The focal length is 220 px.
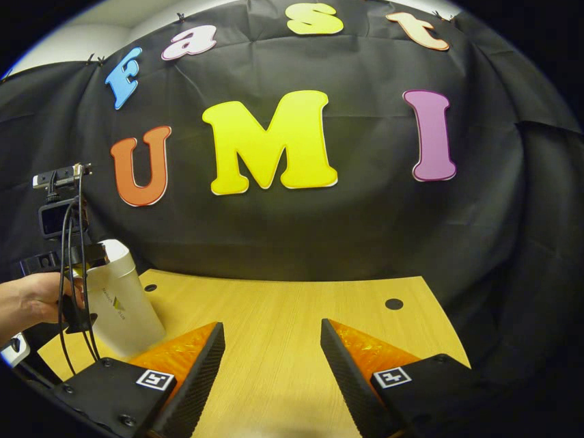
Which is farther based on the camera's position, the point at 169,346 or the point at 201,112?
the point at 201,112

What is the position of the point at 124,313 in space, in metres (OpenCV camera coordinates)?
(-0.379, 0.246, 0.344)

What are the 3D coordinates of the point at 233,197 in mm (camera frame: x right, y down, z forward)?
(-166, -70, 610)

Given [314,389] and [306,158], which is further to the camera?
[306,158]

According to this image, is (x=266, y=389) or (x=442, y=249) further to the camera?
(x=442, y=249)

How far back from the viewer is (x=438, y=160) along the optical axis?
0.50 meters

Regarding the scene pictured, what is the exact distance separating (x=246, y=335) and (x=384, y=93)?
0.83 meters

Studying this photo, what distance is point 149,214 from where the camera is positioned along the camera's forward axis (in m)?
0.66

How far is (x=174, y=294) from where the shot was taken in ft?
2.08

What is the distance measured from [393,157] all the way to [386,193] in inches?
4.50

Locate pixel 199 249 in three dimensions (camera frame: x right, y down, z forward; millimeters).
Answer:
(-312, 115, 689)

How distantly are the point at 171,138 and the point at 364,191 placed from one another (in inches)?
24.30

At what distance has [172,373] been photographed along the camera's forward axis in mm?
67

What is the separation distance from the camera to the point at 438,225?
57.5 centimetres

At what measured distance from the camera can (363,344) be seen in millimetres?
104

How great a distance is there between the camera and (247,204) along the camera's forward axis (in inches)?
24.12

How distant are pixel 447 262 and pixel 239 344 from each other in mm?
724

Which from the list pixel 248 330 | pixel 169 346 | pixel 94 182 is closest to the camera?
pixel 169 346

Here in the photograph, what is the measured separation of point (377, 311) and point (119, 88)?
1.30m

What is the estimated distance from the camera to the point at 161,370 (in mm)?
66

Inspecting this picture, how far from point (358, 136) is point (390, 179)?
0.506ft

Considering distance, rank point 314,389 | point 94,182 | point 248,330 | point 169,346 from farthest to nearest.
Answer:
point 94,182 → point 248,330 → point 314,389 → point 169,346

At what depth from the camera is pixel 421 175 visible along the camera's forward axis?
524 millimetres
